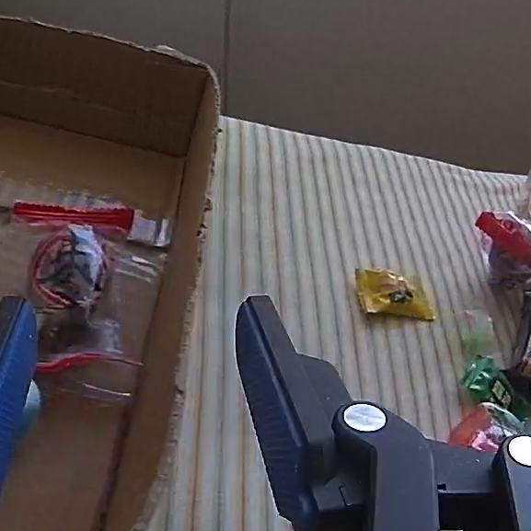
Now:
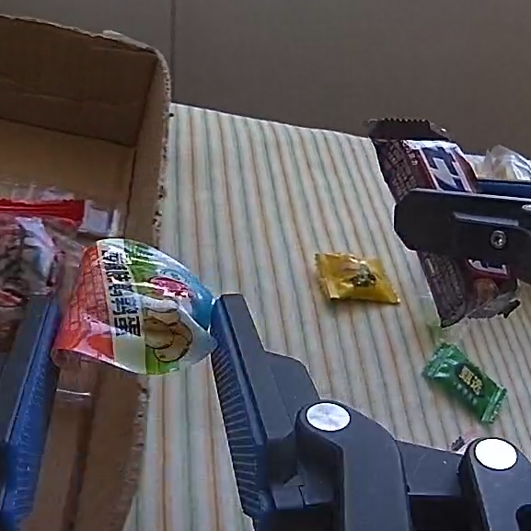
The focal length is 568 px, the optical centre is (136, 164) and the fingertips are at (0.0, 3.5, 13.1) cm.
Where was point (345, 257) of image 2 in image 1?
[384, 273]
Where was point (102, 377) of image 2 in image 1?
[142, 379]
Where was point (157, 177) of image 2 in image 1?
[205, 189]
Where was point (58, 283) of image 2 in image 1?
[105, 289]
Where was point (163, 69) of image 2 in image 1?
[214, 84]
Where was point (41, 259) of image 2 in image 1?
[91, 264]
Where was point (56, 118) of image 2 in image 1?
[110, 128]
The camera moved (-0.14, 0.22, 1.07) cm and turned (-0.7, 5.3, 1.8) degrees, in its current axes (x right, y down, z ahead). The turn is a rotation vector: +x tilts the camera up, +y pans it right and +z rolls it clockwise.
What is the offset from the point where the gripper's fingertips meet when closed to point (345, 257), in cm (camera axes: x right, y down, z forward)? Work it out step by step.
In image 1: (384, 273)
Lens distortion: too large to triangulate
Depth ≈ 27.2 cm
Right of the camera ≈ 10.6 cm
Down from the camera ≈ 4.7 cm
Offset = (right, down, depth) - fingertips = (10.6, 4.7, 27.2) - (0.0, 3.5, 13.1) = (10.6, 1.2, 14.1) cm
Is that point where the fingertips would close? no
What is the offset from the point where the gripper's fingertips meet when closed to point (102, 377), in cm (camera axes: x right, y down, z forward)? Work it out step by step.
In image 1: (142, 379)
Lens distortion: too large to triangulate
Depth ≈ 19.5 cm
Right of the camera ≈ -1.2 cm
Down from the camera ≈ 7.7 cm
Offset = (right, down, depth) - fingertips = (-1.2, 7.7, 19.5) - (0.0, 3.5, 13.1) = (-1.2, 4.2, 6.4) cm
Is that point where the fingertips would close? no
